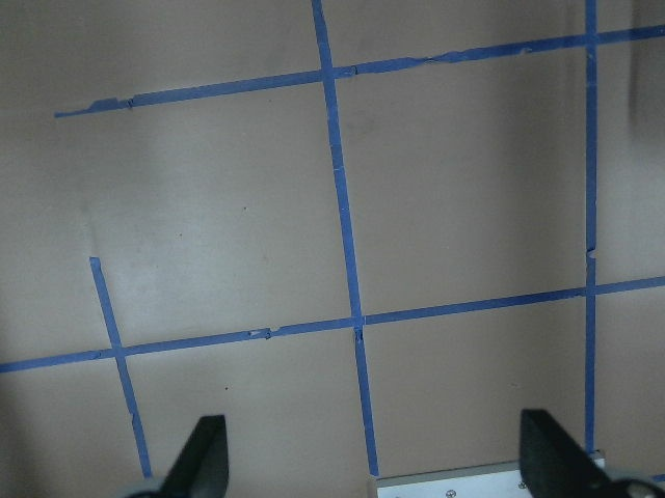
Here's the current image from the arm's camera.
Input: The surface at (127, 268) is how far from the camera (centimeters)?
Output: 47.3
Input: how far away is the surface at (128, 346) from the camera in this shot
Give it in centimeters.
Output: 49.4
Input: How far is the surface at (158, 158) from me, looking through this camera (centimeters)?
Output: 44.8
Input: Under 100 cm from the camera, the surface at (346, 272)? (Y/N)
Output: Y
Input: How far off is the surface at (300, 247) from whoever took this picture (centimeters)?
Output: 47.2
